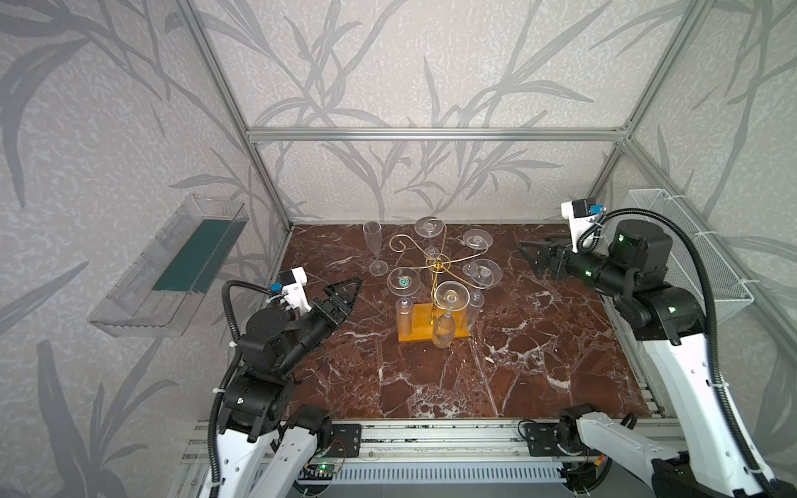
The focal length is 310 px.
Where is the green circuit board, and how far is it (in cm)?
(323, 467), 71.5 cm
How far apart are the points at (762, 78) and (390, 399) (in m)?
1.089
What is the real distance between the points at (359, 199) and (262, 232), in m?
0.370
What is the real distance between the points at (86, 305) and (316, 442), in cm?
48.9
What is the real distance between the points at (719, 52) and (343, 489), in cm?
131.5
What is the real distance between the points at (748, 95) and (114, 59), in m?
1.261
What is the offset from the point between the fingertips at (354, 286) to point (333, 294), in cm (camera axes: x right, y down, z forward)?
-1.7, 0.2, -9.2
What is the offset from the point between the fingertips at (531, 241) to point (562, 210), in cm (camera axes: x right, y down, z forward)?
2.2, -5.3, -8.8
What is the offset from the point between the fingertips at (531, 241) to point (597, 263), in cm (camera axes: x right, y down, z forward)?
6.4, 4.0, -12.4
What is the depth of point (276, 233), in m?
1.217
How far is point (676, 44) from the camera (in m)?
0.770
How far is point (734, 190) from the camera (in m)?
0.666
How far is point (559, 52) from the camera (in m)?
0.816
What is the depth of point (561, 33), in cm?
78.4
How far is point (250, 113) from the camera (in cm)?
92.5
